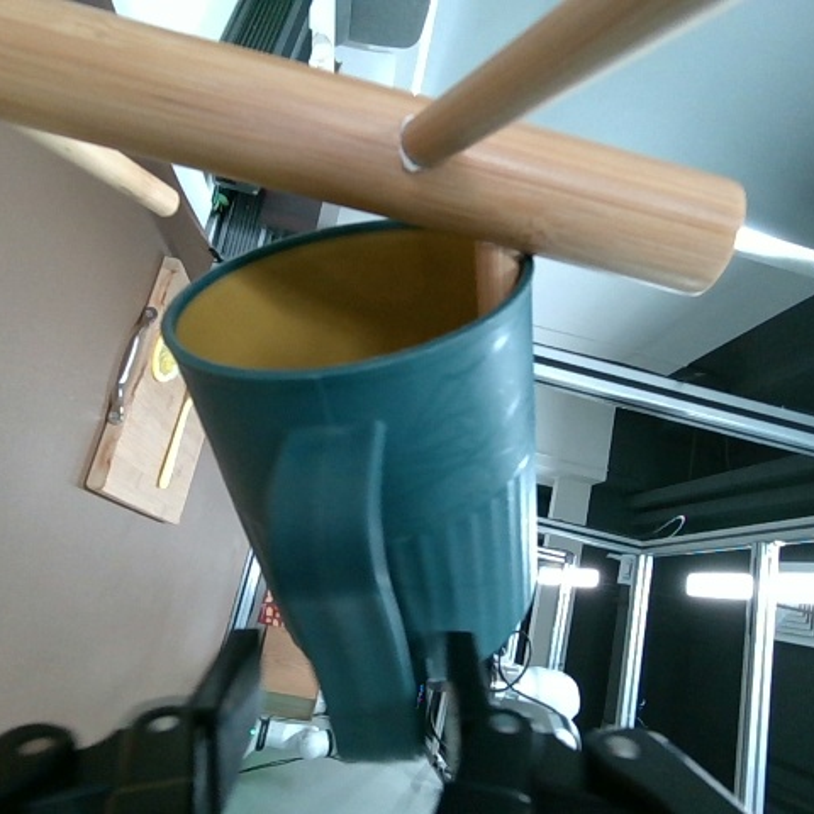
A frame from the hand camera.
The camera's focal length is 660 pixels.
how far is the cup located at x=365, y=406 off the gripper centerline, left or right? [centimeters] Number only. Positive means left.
-0.5
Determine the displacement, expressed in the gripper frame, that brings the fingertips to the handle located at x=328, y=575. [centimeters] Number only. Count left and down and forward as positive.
(0.1, -3.8, -4.6)
